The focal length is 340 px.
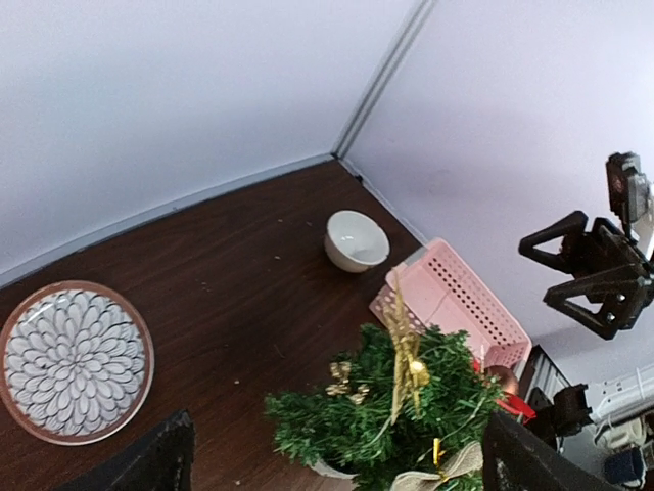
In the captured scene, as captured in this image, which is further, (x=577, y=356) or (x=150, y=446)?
(x=577, y=356)

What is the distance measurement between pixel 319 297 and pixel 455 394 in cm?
35.7

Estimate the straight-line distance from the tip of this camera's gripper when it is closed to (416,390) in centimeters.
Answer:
13.7

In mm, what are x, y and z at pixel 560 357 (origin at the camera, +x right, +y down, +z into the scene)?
(553, 249, 700)

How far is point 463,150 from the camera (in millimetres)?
679

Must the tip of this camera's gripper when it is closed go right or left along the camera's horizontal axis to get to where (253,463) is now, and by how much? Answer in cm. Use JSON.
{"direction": "left", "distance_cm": 10.1}

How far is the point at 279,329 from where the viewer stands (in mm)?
493

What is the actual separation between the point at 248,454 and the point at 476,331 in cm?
50.7

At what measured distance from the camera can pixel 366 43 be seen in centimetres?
59.6

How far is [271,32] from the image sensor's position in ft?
1.405

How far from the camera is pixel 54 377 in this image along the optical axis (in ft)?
0.982

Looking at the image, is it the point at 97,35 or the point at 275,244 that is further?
the point at 275,244

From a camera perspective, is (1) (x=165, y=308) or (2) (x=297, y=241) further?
(2) (x=297, y=241)

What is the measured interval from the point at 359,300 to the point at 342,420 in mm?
360

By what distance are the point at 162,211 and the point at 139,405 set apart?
336mm

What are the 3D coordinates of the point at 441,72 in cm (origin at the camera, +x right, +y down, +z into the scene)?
(22.3, -38.7, 63.2)

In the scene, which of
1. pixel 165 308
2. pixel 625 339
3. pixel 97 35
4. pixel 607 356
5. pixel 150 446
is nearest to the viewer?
pixel 150 446

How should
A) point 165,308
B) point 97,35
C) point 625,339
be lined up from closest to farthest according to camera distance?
point 97,35 → point 165,308 → point 625,339

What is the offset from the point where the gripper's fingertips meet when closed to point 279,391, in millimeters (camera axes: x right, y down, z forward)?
(-77, 128, 342)

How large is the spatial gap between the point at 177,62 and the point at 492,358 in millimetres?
740

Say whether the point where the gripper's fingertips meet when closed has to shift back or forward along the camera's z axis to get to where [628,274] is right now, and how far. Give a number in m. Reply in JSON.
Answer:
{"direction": "forward", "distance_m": 0.107}

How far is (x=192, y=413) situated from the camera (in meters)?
0.368

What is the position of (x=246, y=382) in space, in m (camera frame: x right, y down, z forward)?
(-0.118, 0.166, 0.424)

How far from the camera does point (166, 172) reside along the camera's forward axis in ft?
1.638

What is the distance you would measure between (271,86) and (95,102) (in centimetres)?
29.6

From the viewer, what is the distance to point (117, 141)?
381 millimetres

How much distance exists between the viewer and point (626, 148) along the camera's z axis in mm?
459
